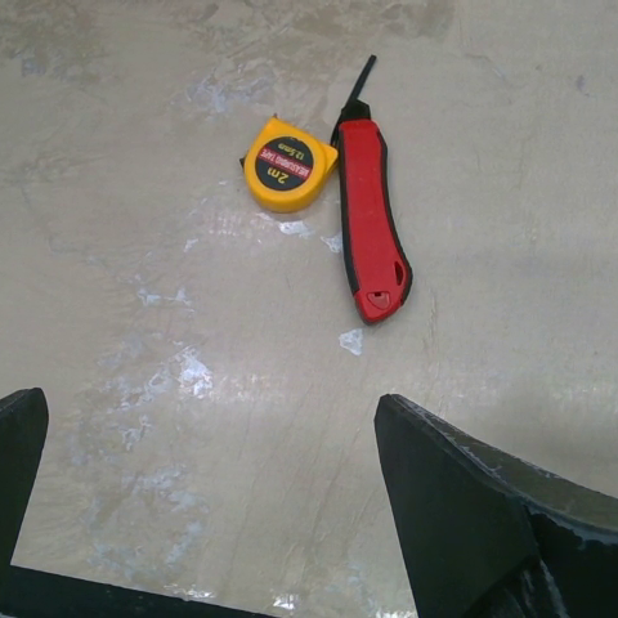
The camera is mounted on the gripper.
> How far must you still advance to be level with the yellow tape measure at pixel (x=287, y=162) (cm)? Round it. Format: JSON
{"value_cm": 25}
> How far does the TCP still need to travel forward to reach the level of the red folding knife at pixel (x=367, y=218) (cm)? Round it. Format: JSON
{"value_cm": 21}
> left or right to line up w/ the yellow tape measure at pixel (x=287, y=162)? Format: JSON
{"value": "right"}
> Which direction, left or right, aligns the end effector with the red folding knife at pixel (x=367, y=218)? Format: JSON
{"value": "right"}
